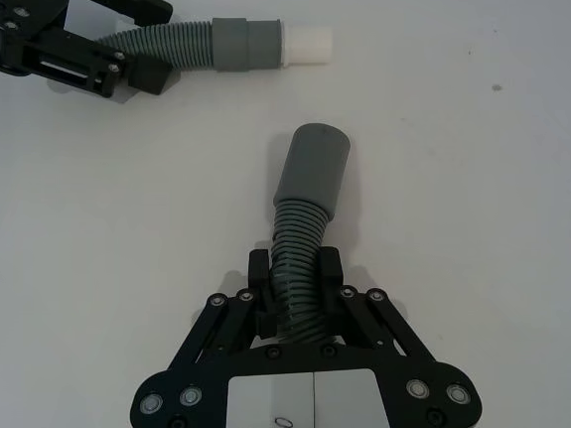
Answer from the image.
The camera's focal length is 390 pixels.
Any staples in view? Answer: no
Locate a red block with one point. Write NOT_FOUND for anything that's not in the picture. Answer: NOT_FOUND
